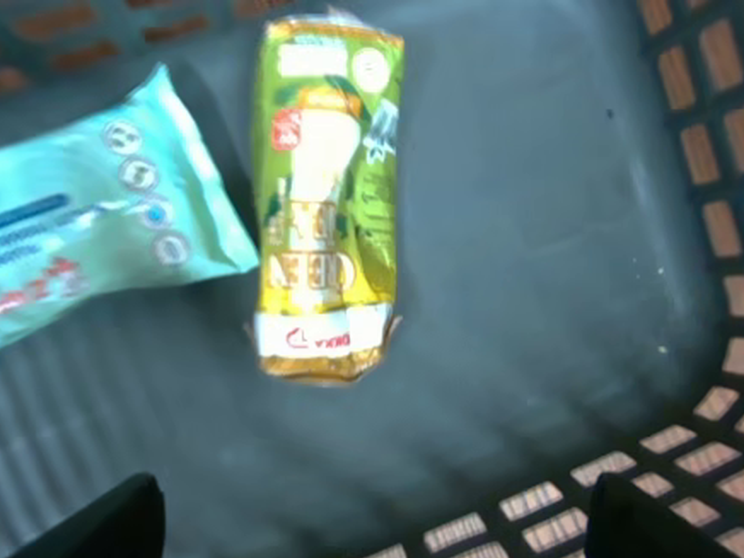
If you pull the teal wipes pack toward the centre of the photo, on which side of it are you, left or right? right
If the gripper is at the image centre, which way, right or left, must it move in the image to get away from the teal wipes pack? right
